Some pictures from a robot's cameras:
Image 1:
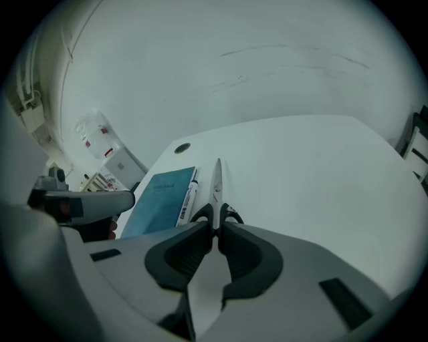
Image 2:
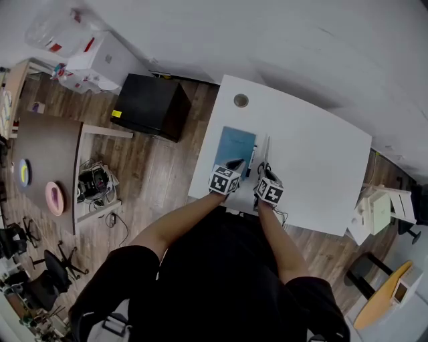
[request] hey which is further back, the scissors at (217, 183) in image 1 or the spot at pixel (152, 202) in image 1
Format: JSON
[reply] {"value": "spot at pixel (152, 202) in image 1"}
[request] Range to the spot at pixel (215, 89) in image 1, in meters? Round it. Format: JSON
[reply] {"value_m": 0.45}
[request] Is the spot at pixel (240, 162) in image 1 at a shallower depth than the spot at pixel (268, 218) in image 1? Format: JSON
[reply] {"value": false}
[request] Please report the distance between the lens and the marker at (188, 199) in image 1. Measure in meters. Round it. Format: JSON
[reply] {"value_m": 0.17}
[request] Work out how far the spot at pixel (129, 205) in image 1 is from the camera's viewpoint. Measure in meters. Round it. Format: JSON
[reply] {"value_m": 0.10}
